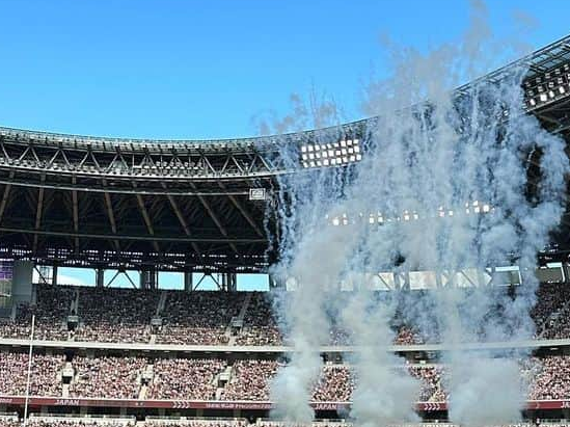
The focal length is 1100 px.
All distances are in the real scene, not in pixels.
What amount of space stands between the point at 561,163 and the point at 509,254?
11.6 m

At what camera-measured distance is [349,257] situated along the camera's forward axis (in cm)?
6652

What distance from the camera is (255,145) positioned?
6490 centimetres

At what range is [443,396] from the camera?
2938 inches

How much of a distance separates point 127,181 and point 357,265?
1504 centimetres

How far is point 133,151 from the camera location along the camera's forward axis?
66.6 meters

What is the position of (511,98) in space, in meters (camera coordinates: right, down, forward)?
(10.67, -5.43, 51.62)

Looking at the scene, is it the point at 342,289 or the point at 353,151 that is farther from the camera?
the point at 342,289

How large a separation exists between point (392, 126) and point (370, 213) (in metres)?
7.32

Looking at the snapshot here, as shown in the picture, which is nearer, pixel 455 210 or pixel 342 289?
pixel 455 210

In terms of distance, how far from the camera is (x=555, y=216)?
2750 inches

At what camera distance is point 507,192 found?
57.1 metres

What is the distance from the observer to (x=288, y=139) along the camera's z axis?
63.7 metres

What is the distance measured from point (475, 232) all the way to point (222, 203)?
2112 cm

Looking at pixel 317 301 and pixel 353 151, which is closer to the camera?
pixel 353 151

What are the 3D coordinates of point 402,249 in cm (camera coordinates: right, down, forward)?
(683, 211, 6380)

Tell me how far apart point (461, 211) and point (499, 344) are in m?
17.6

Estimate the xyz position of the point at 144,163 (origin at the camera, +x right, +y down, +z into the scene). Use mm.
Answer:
(-8427, -2990, 67266)

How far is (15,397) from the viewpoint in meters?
79.7

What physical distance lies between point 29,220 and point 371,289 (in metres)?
25.5

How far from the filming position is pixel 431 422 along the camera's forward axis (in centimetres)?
7536
